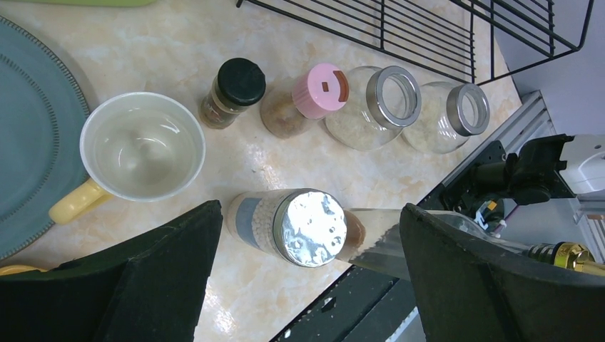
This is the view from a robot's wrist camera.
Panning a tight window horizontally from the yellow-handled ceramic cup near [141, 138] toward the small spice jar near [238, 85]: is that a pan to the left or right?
right

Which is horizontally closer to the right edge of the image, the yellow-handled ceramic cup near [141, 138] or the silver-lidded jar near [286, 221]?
the silver-lidded jar

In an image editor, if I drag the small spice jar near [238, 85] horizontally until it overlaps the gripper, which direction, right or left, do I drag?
right

